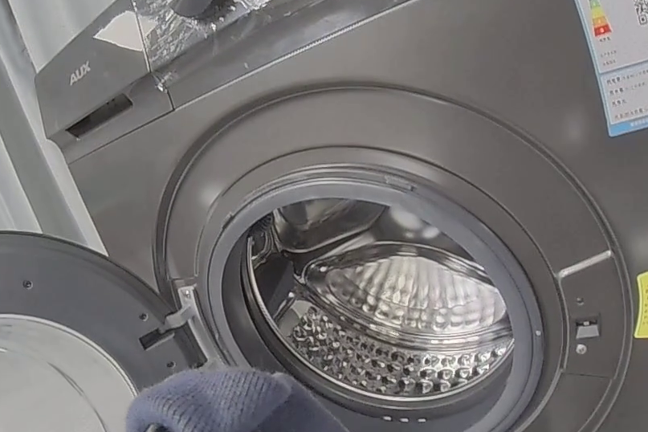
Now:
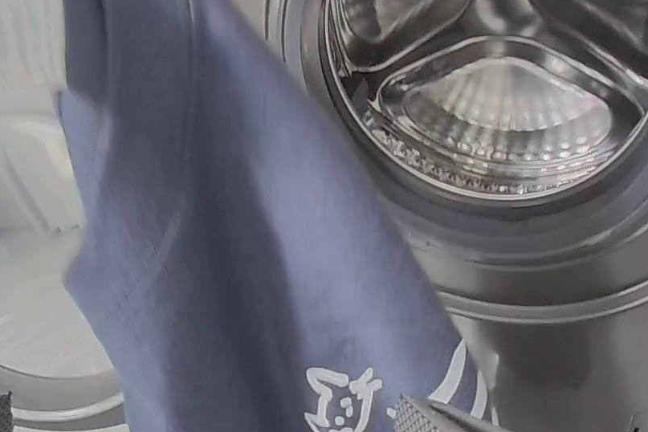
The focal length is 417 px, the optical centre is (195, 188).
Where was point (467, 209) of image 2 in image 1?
[355, 406]
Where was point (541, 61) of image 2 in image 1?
[445, 261]
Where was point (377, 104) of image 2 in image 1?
[303, 279]
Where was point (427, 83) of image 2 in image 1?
[346, 267]
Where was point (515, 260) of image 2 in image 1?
out of view
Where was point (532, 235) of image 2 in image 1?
out of view
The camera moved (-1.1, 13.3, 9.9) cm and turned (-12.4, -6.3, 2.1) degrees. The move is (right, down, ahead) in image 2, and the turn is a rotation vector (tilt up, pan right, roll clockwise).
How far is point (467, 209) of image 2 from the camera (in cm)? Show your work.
Match in image 1: (355, 406)
Lens distortion: too large to triangulate
Estimated depth: about 36.5 cm
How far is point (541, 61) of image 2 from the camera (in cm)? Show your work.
Match in image 1: (445, 261)
Lens distortion: too large to triangulate
Estimated depth: about 42.5 cm
